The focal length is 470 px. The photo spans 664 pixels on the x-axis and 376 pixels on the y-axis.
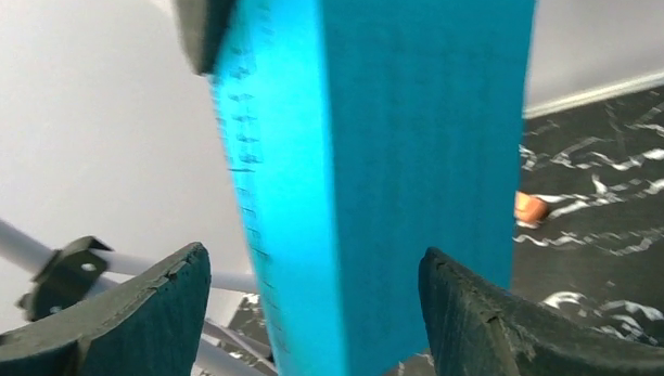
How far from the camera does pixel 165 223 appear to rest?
718 millimetres

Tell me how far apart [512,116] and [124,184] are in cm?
64.5

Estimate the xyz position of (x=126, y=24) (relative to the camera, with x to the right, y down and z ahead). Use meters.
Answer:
(-0.320, -0.254, 0.722)

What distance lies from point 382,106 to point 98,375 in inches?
3.76

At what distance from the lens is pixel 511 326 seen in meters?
0.081

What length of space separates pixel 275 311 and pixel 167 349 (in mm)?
38

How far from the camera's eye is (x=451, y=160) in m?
0.158

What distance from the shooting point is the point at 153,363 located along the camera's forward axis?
0.313ft

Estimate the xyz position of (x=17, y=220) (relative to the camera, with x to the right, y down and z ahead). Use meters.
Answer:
(-0.421, 0.044, 0.613)

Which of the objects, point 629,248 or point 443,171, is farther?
point 629,248

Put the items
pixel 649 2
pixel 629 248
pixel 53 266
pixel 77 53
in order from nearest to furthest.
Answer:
pixel 53 266 → pixel 629 248 → pixel 649 2 → pixel 77 53

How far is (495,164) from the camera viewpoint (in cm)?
17.2

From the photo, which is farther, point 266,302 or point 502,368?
point 266,302

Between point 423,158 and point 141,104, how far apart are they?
2.198 ft

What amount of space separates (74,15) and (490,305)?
0.768 m

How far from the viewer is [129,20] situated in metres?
0.726

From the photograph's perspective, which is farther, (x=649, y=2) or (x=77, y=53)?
(x=77, y=53)

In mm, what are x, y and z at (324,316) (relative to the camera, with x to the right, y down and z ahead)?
(-2, 32, 114)

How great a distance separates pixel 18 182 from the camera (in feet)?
2.029

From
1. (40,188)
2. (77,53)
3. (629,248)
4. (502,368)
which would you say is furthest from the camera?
(77,53)

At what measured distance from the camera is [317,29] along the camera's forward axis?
0.331ft

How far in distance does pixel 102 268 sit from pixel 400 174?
229 mm

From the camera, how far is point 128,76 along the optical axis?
28.18 inches
